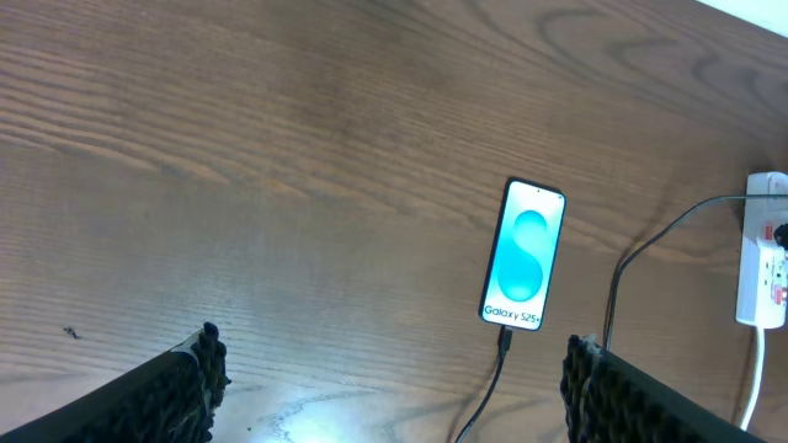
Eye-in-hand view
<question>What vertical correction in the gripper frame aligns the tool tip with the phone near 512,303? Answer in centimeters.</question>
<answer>Down 20.0 centimeters.</answer>
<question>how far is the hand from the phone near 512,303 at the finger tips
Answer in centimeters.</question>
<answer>37.0 centimeters.</answer>
